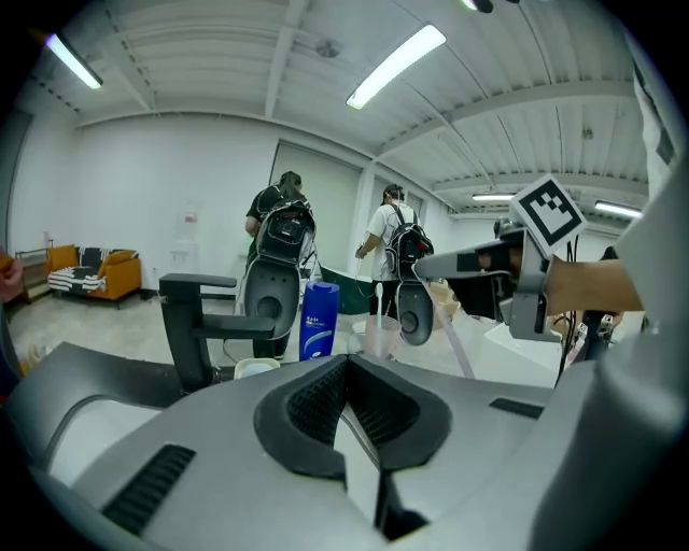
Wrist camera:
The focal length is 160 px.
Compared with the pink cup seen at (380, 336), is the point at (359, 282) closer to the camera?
no
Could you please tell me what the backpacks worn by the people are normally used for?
They are normally used for carrying belongings on one's back.
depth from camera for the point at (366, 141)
2.35 meters
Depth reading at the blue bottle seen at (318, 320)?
0.24 meters
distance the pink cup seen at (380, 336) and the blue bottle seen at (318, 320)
0.15 meters
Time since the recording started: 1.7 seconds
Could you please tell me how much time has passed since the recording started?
1.7 seconds have passed since the recording started.
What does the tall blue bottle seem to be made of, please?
Plastic
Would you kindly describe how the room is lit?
Brightly, by ceiling lights
